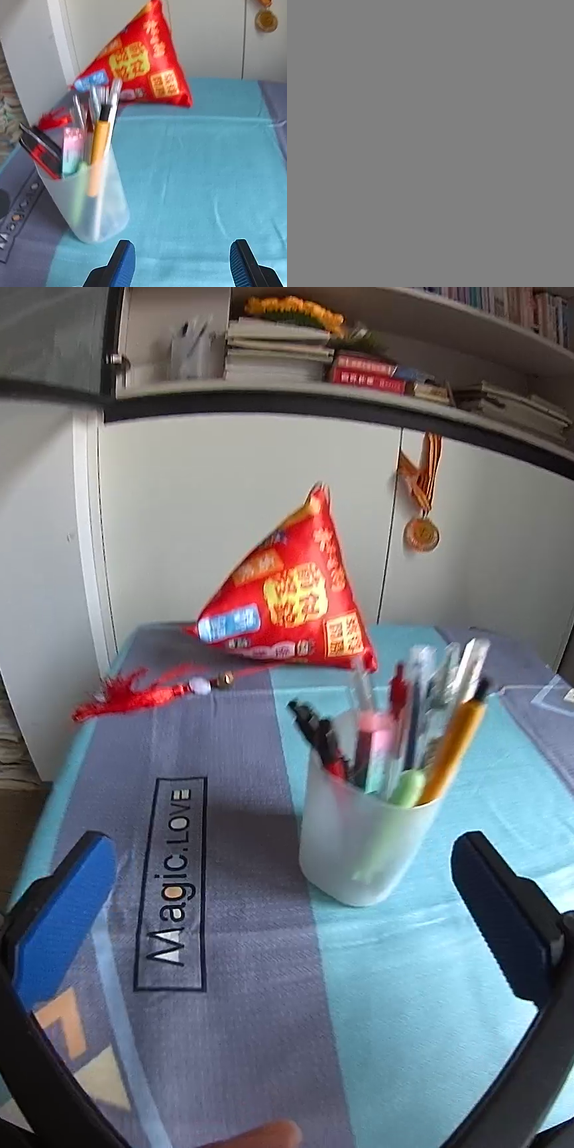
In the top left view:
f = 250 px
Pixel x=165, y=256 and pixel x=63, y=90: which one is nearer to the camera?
pixel x=165, y=256
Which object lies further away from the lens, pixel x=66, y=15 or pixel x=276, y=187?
pixel x=66, y=15
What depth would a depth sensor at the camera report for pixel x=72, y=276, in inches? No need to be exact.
8
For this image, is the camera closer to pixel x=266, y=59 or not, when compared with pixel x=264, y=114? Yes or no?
no
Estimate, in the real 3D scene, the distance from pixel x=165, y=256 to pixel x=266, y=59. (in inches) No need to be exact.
26
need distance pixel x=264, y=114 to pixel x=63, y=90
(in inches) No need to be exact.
25
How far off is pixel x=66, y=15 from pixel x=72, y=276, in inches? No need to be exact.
29
